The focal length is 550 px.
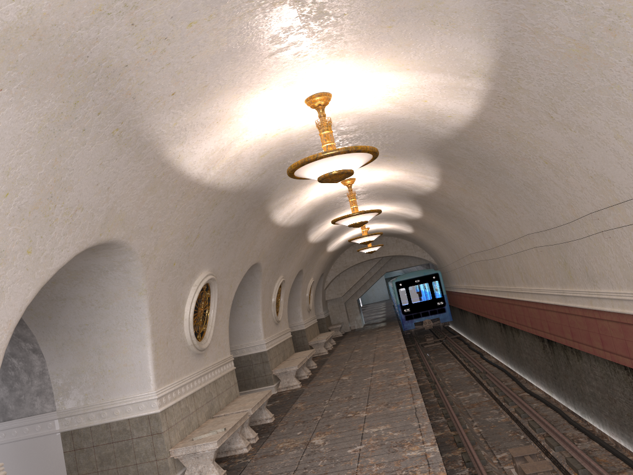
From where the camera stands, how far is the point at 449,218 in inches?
528

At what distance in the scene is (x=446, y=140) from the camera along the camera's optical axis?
7.48 metres

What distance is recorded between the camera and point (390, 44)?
4802mm

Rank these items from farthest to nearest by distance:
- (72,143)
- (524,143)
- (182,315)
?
(182,315)
(524,143)
(72,143)

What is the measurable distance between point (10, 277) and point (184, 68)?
2.03 metres

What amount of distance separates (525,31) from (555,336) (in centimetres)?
670

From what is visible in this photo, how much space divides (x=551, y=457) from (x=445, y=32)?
21.3 feet

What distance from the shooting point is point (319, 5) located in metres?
4.07

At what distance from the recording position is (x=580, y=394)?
9.08 meters

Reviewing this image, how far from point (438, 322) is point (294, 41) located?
846 inches

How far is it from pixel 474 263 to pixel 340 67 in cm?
1101

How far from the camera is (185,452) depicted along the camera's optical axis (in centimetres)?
655

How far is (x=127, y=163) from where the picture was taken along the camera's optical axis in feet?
15.7

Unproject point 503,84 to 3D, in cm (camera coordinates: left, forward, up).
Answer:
(-174, 509, 142)

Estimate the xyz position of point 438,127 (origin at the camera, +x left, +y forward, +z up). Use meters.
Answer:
(-1.57, 7.04, 1.41)

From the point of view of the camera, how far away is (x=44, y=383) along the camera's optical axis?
6.77 meters

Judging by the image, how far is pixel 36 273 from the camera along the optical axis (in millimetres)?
4297

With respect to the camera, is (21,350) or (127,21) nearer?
(127,21)

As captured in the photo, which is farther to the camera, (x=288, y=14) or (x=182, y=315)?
(x=182, y=315)

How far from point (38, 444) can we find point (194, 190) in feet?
12.1

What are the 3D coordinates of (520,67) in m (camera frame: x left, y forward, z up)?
(-1.73, 4.65, 1.44)

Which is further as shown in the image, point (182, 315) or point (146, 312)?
point (182, 315)

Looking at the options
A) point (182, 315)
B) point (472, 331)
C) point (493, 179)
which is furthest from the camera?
point (472, 331)
